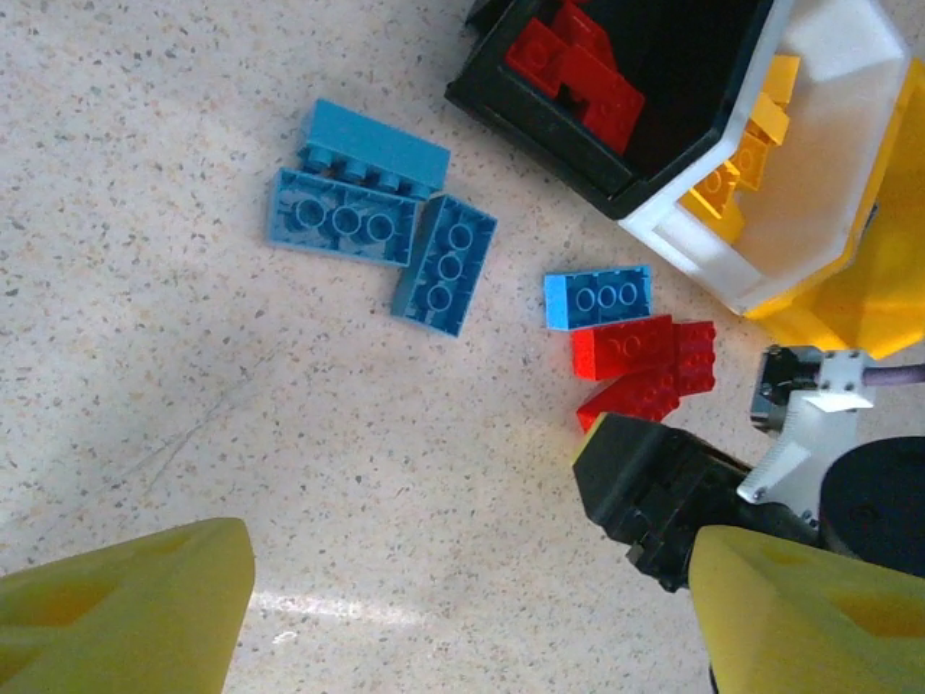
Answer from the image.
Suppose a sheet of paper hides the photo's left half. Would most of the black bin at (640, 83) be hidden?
No.
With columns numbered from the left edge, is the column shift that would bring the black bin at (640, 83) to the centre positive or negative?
Negative.
